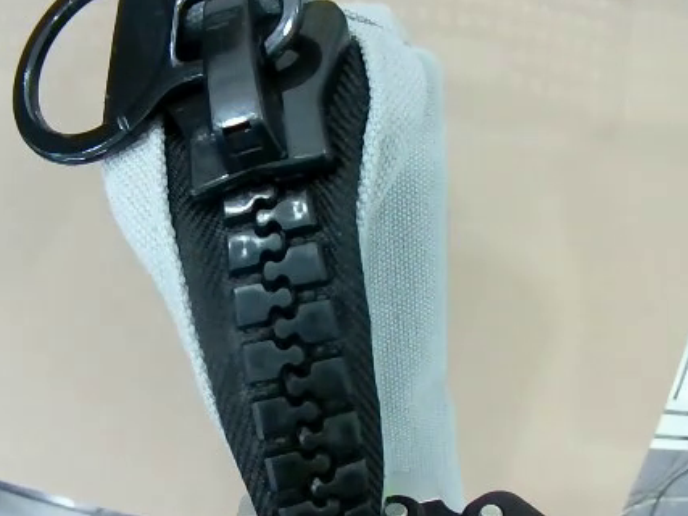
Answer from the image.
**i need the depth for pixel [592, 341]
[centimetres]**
36.9

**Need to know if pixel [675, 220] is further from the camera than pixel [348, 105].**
yep

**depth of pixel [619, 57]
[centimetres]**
32.0

